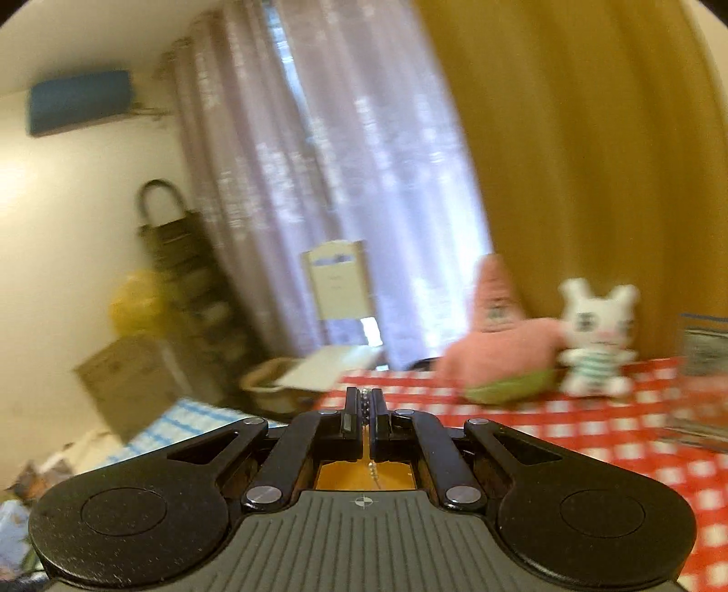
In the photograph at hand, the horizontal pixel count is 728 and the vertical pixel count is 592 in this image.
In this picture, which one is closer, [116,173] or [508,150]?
[508,150]

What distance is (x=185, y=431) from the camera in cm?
119.9

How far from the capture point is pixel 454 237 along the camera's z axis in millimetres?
1377

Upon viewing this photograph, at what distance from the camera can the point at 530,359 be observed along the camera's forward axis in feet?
1.55

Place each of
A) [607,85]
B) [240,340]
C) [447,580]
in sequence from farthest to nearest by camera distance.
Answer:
[240,340] → [607,85] → [447,580]

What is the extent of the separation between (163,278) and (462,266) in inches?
65.49

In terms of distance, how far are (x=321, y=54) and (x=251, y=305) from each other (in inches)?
61.39

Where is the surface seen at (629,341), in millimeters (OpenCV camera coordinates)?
(470, 45, 465)

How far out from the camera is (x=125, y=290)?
1549 millimetres

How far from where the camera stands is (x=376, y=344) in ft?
5.54

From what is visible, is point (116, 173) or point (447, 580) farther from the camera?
point (116, 173)

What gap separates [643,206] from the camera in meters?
0.38

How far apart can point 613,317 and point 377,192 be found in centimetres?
119.7

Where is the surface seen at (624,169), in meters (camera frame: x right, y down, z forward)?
(0.398, -0.222, 0.369)

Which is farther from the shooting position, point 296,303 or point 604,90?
point 296,303

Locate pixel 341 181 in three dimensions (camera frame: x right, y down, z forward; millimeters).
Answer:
(-98, -612, 1479)

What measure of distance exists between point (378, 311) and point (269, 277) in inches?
28.24

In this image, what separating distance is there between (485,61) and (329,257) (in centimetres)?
127.5

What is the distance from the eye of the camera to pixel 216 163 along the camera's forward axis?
1741 millimetres

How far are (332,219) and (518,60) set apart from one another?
1263 millimetres

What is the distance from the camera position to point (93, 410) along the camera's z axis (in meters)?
1.41

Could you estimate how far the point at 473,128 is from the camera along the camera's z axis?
0.46 meters

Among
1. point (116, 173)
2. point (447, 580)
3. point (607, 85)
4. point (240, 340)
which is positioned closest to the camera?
point (447, 580)
